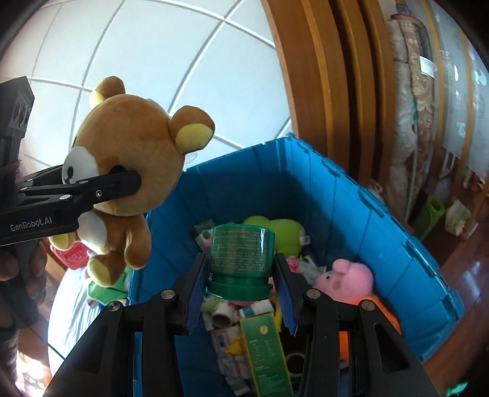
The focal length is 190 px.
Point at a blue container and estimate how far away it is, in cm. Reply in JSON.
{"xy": [275, 180], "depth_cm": 52.8}
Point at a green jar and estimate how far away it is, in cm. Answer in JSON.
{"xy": [241, 250], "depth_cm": 9.8}
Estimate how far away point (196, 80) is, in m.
0.467
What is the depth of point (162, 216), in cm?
40.5
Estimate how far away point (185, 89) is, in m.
0.480
